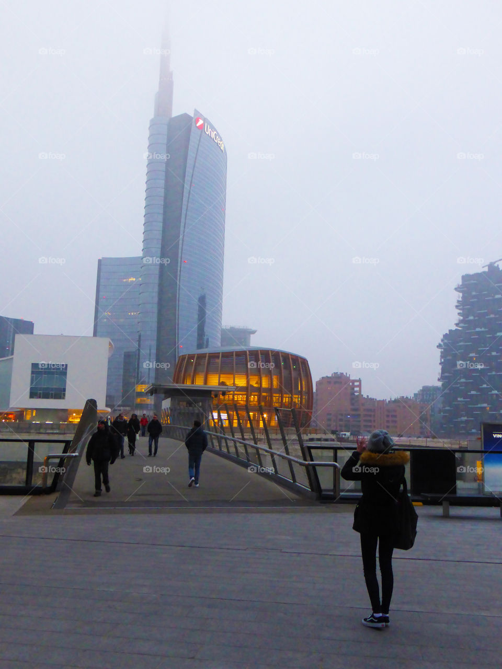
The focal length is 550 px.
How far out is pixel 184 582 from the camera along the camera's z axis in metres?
4.82

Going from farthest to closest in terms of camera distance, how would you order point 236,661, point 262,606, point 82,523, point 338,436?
point 338,436 > point 82,523 > point 262,606 > point 236,661

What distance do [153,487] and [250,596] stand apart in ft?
24.7

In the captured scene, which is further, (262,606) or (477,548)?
(477,548)

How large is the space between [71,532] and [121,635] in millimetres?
3824

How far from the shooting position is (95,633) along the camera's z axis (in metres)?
3.57

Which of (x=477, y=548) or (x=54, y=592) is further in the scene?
(x=477, y=548)

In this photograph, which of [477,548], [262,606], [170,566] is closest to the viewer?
[262,606]

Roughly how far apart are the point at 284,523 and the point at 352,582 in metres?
3.01

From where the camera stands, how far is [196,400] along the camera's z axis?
34219mm

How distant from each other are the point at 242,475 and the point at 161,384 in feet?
57.6

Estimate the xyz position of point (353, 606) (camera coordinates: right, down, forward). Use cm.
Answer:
(79, 211, 427)

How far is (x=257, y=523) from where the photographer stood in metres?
7.83

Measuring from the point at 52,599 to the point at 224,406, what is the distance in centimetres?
1485

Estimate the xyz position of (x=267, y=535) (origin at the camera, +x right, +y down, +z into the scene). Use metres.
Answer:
(0.21, 2.57, 7.04)

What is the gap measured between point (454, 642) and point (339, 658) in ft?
2.75

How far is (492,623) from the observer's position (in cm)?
389

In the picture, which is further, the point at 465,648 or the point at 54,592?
the point at 54,592

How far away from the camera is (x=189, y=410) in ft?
105

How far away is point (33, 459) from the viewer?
10.6m

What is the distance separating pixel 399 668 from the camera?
10.3ft

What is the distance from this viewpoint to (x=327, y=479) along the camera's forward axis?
1028cm

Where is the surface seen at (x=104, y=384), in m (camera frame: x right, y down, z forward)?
(-18.63, 6.41, 70.06)
